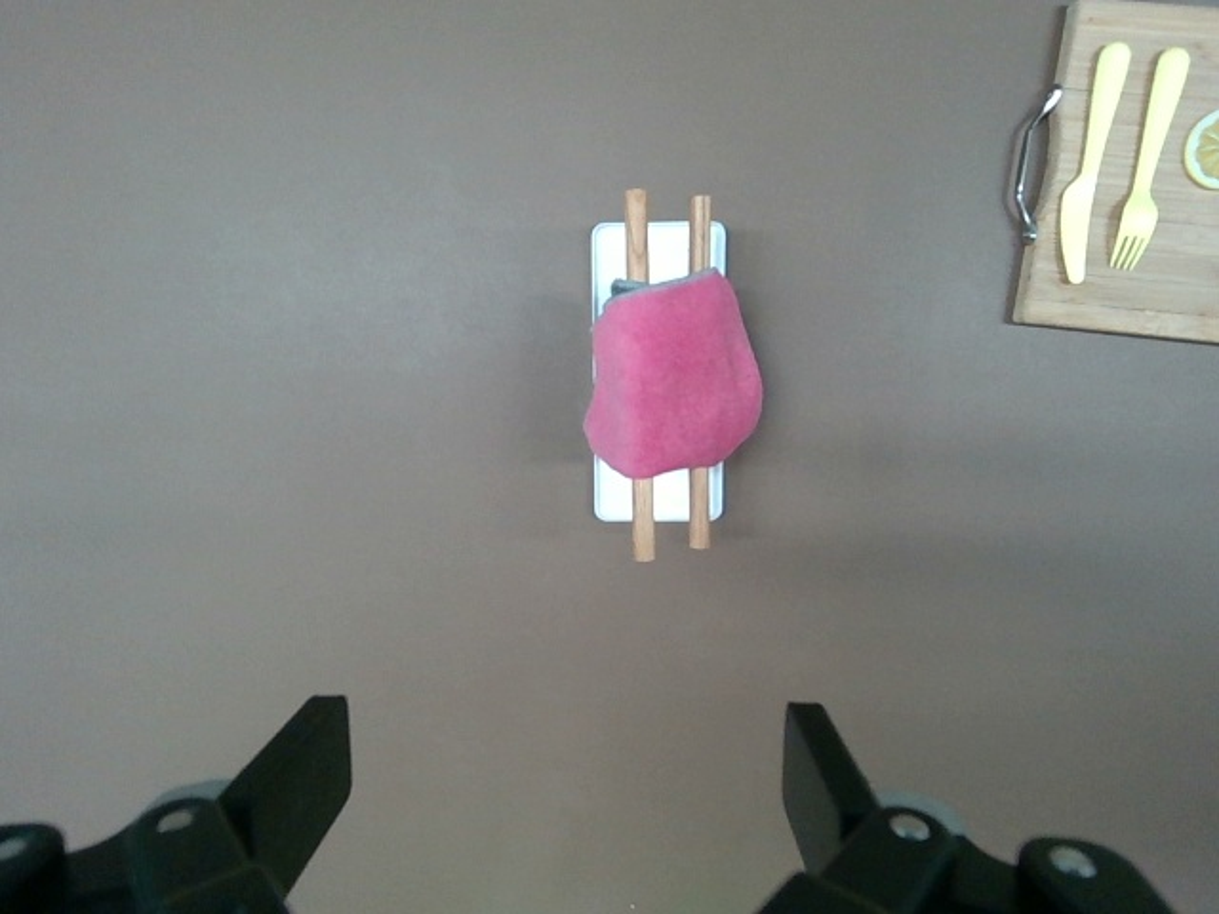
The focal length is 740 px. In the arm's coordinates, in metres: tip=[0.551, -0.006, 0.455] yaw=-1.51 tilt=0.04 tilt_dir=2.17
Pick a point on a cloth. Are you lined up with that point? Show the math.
Cloth: pixel (675, 404)
Spot straight below the gripper: (621, 483)
Offset right in the image ≈ 0.040 m
Offset up in the image ≈ 0.066 m
Image right, in the arm's axes = (cos(yaw), sin(yaw)) = (cos(-1.51), sin(-1.51)) = (0.061, -0.998)
Image up, in the arm's axes = (-sin(yaw), cos(yaw)) = (0.998, 0.061)
Move = offset right × image right + offset up × image up = 0.040 × (0.061, -0.998) + 0.066 × (0.998, 0.061) = (0.068, -0.036) m
New position = tip + move = (0.551, -0.006) + (0.068, -0.036) = (0.619, -0.042) m
Distance to move = √(0.068² + (-0.036)²) = 0.077 m
Lined up (within 0.02 m)? 0.077 ≥ 0.02, so no
